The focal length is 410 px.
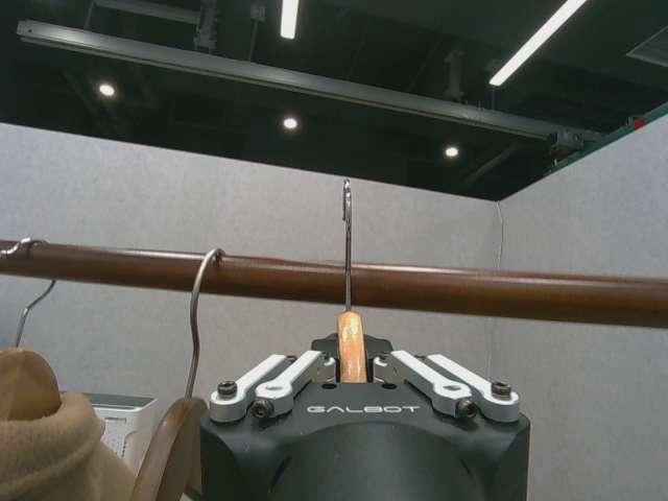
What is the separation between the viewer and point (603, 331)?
1472 millimetres

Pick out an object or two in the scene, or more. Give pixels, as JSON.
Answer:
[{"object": "wooden hanger", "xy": [354, 350]}]

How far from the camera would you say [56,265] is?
0.833 ft

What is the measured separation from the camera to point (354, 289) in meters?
0.218
